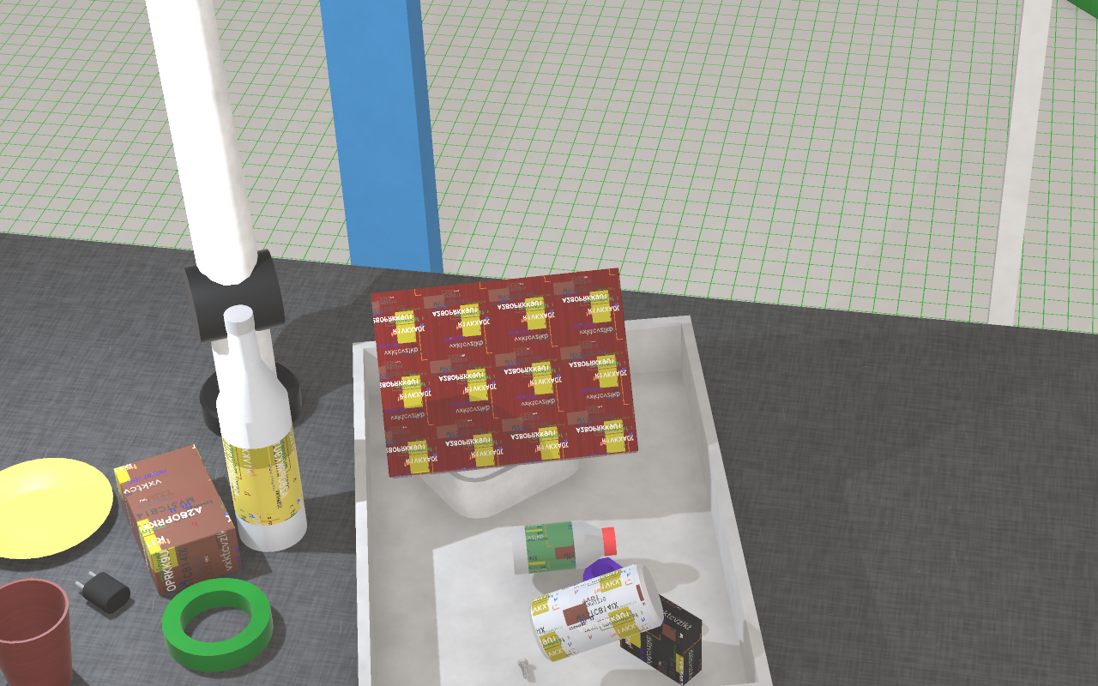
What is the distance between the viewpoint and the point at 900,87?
15.533ft

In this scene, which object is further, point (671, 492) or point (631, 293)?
point (631, 293)

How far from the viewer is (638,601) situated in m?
2.085

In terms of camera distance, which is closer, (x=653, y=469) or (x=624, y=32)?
(x=653, y=469)

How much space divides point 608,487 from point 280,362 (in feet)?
1.535

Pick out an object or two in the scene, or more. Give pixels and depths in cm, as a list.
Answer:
- plate (50,506): 240.9 cm

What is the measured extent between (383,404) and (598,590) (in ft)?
1.175

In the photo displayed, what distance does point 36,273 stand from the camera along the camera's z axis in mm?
2773

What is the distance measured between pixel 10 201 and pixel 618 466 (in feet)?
8.064

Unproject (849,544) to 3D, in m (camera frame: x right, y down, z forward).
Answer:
(0.327, 0.219, 2.317)

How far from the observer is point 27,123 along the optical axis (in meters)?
4.759

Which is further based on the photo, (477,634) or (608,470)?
(608,470)

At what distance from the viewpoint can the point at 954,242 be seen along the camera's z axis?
426.5 cm

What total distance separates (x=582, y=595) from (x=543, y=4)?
3168 mm

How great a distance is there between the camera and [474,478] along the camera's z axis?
92.06 inches

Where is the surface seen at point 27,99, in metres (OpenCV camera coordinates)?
(-1.184, -0.554, 4.840)

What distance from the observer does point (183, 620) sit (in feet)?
7.371

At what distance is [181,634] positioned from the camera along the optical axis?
87.18 inches
